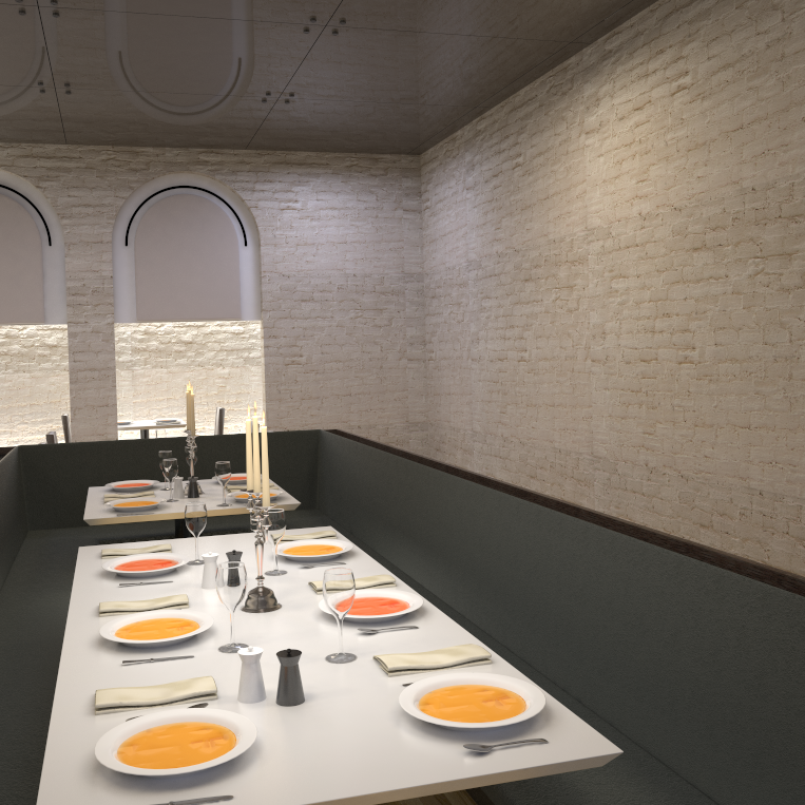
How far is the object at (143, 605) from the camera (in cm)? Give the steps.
Opposite edges: (98, 609), (188, 600)
Actual span ≈ 29.1 cm
Apparent span = √((188 − 98)² + (609 − 600)²) = 90 px
Focal length ≈ 930 px
Distance = focal length × actual span ÷ apparent span = 930 × 29.1 ÷ 90 = 300.7 cm
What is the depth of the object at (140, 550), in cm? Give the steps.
Opposite edges: (101, 553), (171, 546)
Actual span ≈ 28.7 cm
Apparent span = √((171 − 101)² + (553 − 546)²) = 70 px
Distance = focal length × actual span ÷ apparent span = 930 × 28.7 ÷ 70 = 381.3 cm
